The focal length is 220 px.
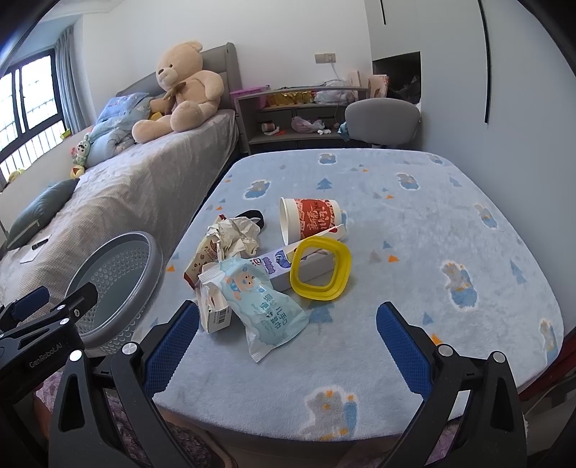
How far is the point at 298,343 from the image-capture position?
0.218 meters

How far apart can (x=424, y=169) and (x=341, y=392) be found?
562 mm

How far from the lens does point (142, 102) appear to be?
50.33 inches

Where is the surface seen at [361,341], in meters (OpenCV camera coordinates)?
(0.078, 0.107, 0.209)

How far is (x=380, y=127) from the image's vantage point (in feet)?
2.722

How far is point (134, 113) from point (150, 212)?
1.237 metres

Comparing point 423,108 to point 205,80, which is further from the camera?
point 205,80

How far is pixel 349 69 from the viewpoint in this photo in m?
1.400

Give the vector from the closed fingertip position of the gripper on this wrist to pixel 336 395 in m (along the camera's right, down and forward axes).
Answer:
(0.045, 0.110, 0.040)

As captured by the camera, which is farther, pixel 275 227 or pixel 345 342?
pixel 275 227

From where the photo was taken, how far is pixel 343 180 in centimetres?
47.3

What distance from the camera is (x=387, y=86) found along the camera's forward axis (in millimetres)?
1176

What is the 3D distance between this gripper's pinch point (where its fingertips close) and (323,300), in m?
0.129

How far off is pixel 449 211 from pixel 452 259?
0.465 feet

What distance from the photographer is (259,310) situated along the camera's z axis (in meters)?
0.207

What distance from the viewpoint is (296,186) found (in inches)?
18.67

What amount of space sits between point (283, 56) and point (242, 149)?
94.0cm

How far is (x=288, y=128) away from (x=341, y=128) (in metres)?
0.589

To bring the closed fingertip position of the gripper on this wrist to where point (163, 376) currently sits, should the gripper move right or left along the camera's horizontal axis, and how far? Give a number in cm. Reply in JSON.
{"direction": "left", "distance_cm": 5.1}

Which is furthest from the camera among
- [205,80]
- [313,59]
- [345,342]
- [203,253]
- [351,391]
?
[313,59]

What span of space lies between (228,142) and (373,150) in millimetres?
1136

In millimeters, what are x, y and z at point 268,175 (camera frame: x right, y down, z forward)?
(-50, -165, 535)

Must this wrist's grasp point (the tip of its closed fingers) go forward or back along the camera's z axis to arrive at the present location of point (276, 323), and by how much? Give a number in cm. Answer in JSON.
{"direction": "forward", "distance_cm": 8.2}

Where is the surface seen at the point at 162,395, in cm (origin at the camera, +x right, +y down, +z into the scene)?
(-14.2, 17.4, 17.4)

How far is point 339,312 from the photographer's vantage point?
0.792 ft

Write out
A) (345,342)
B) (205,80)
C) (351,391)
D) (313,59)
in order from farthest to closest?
(313,59)
(205,80)
(345,342)
(351,391)

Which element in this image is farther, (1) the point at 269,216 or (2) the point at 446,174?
(2) the point at 446,174
